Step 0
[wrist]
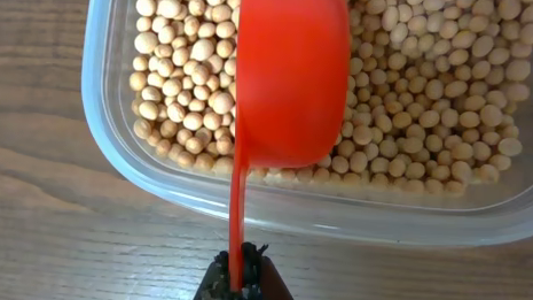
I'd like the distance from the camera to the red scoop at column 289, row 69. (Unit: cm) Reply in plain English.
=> Looks like 10.3 cm.
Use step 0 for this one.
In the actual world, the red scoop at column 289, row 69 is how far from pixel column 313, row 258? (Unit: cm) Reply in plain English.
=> 11.3 cm or so.
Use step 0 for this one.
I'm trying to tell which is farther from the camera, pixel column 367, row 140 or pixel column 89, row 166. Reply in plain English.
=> The farther one is pixel column 89, row 166.
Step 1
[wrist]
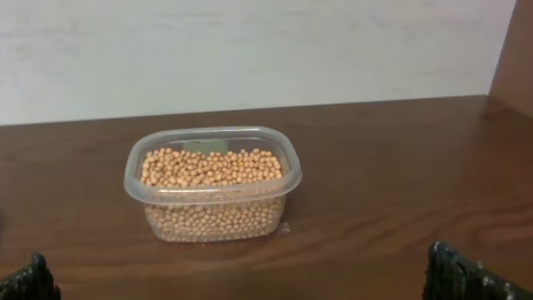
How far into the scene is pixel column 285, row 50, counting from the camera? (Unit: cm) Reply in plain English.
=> I'd estimate 60.7 cm.
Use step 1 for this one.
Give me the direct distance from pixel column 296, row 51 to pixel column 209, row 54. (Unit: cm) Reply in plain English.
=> About 14.1 cm, straight-line.
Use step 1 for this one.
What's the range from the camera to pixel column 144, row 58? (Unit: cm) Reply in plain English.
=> The camera is 56.2 cm from pixel column 144, row 58.
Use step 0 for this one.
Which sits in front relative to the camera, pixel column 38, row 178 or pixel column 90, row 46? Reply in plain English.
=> That would be pixel column 90, row 46.
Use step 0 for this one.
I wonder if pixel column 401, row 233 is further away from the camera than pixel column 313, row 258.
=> No.
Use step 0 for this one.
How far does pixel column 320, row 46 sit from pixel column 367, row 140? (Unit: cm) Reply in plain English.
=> It's about 5.2 cm.
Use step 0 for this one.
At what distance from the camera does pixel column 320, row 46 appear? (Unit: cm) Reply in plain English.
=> Estimated at 10.5 cm.
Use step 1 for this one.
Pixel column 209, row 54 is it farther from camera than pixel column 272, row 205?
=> Yes.
